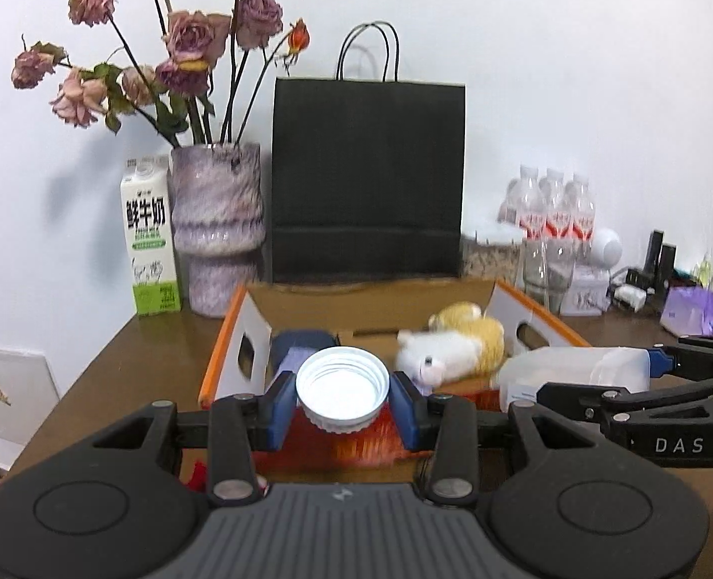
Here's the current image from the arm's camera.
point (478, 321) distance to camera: 0.376 metres
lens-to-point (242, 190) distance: 0.455 metres
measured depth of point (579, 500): 0.049 metres
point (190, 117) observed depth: 0.398 metres
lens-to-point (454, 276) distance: 0.517 metres
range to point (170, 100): 0.386 metres
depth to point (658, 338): 0.451 metres
